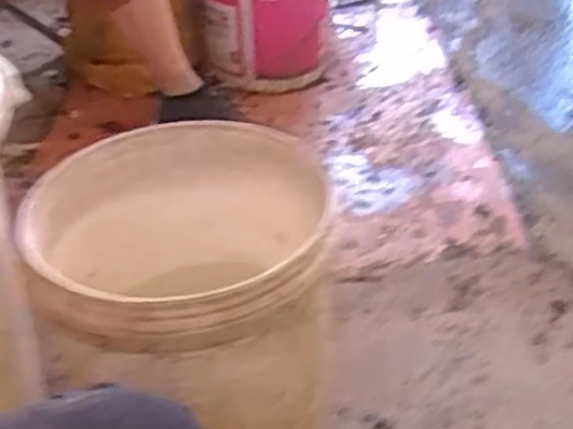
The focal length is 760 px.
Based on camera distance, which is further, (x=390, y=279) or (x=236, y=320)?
(x=390, y=279)

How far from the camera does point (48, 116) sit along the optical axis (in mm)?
1780

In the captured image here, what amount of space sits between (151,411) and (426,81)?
4.551ft

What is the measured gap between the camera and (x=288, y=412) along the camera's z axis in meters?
0.89

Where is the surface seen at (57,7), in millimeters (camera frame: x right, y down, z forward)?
(-602, -568, 2228)

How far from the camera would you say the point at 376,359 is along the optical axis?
3.665 feet

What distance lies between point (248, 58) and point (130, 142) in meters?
0.87

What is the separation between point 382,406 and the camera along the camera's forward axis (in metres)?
1.05

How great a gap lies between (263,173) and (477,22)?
1.33 meters

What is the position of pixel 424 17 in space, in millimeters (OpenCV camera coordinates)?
(368, -530, 2001)

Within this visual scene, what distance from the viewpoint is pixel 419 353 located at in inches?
43.82

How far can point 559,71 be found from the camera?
5.922 feet

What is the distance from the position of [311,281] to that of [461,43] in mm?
1368

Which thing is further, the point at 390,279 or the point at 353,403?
the point at 390,279

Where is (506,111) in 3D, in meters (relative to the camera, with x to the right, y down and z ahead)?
(0.499, -0.235, 1.677)

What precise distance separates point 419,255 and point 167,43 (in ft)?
2.02

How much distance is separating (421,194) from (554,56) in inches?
26.33

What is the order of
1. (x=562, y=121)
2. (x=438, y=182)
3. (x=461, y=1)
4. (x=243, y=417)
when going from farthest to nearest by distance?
1. (x=461, y=1)
2. (x=562, y=121)
3. (x=438, y=182)
4. (x=243, y=417)

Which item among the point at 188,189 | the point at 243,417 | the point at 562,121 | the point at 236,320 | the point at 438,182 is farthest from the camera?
the point at 562,121

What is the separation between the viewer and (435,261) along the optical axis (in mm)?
1271

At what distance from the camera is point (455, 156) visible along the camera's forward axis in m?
1.52

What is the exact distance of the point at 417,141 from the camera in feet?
5.23

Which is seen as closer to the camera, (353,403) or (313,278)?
(313,278)
